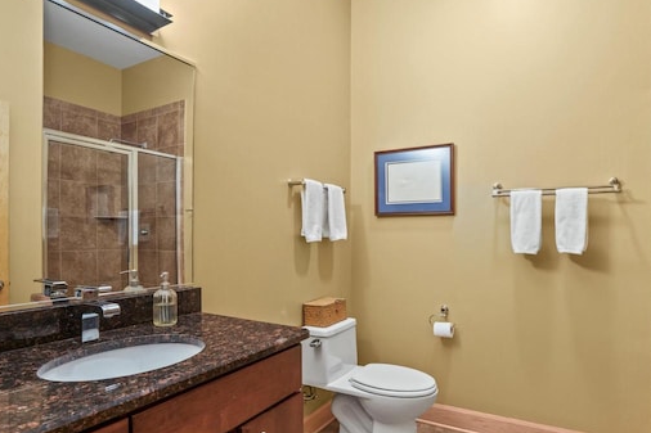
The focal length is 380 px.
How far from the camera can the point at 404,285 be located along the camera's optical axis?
2460 mm

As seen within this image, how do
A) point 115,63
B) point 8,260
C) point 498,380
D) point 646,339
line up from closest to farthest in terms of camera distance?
point 8,260
point 115,63
point 646,339
point 498,380

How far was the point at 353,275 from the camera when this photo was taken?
2.66m

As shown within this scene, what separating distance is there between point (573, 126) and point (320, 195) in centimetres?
143

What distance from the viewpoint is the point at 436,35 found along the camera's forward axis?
244 cm

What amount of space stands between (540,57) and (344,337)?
6.40ft

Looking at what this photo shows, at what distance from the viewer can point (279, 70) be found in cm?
208

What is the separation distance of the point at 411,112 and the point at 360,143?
0.40 m

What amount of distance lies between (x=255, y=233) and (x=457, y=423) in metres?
1.68

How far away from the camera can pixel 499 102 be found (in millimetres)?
2213

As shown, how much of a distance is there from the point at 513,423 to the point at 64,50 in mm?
2664

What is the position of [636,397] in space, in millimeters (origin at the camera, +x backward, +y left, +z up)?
(-1809, -1602, -934)

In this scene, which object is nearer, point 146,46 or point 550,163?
point 146,46

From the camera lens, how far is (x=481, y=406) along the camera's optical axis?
7.12 ft

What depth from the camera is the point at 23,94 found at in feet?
3.83

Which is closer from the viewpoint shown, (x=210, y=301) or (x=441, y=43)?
(x=210, y=301)

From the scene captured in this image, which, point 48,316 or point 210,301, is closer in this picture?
point 48,316

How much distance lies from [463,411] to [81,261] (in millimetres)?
2146

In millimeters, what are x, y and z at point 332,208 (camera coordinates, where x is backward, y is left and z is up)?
(-2242, -48, 42)

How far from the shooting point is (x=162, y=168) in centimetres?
152

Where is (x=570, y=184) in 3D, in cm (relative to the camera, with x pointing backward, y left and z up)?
(-199, -134, 17)

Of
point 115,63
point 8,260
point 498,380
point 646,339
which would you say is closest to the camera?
point 8,260

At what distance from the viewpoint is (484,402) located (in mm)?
2164
